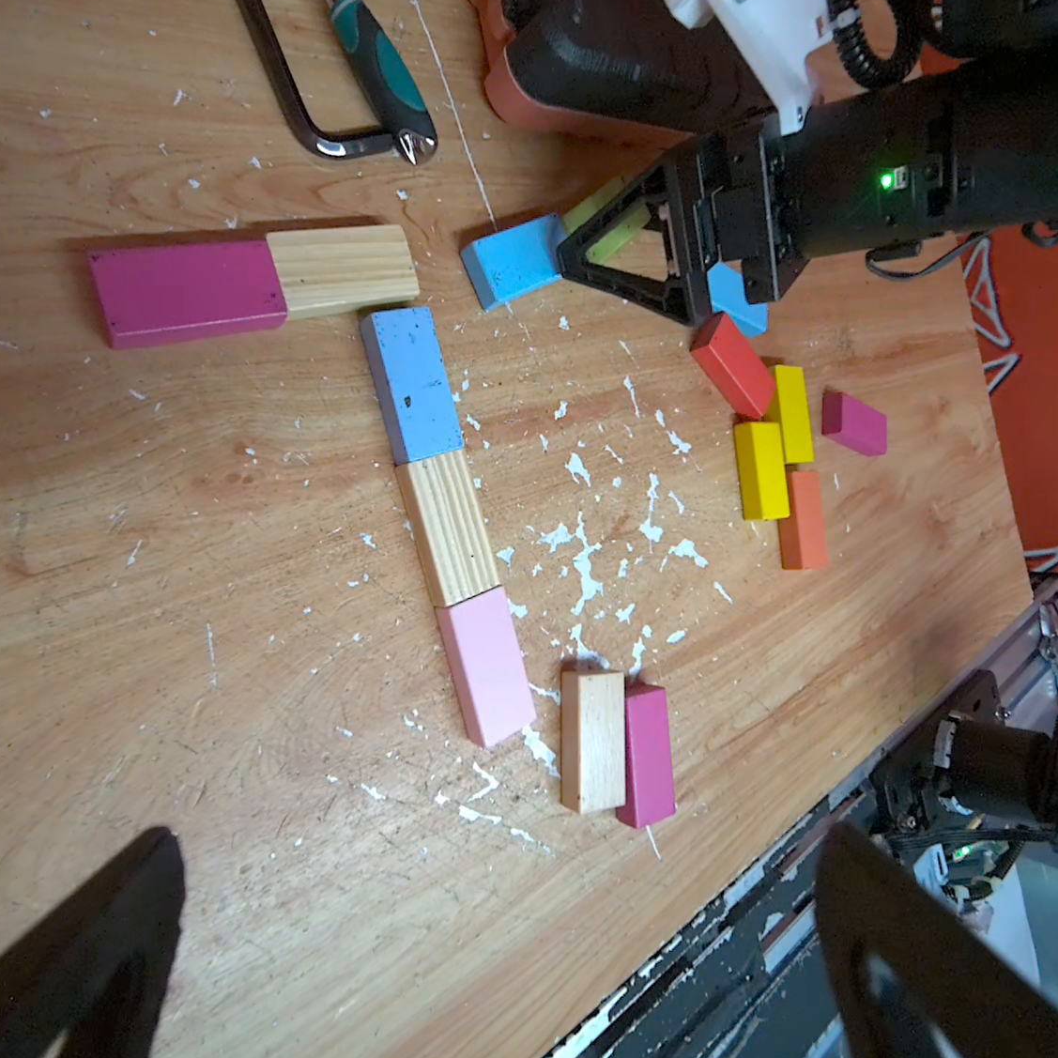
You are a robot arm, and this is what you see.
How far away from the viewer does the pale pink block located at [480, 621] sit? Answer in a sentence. Seen from the camera, the pale pink block located at [480, 621] lies at a depth of 275 millimeters.
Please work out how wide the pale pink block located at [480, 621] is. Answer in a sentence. The pale pink block located at [480, 621] measures 32 millimeters across.
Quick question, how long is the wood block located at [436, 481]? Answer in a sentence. End to end, the wood block located at [436, 481] spans about 59 millimeters.
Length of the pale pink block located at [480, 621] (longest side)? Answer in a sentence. The longest measurement of the pale pink block located at [480, 621] is around 59 millimeters.
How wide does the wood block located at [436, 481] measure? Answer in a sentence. The real width of the wood block located at [436, 481] is roughly 30 millimeters.
